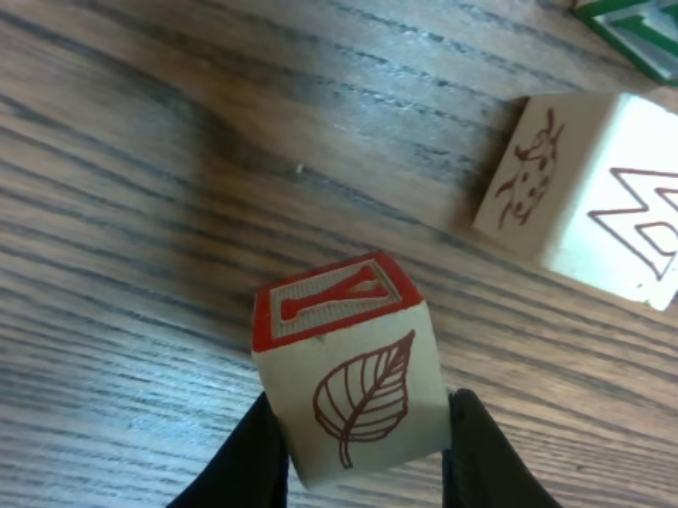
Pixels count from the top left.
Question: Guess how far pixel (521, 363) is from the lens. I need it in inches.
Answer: 4.6 in.

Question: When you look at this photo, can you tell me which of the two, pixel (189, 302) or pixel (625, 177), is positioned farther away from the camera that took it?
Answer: Pixel (189, 302).

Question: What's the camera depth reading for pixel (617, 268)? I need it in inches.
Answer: 3.0 in.

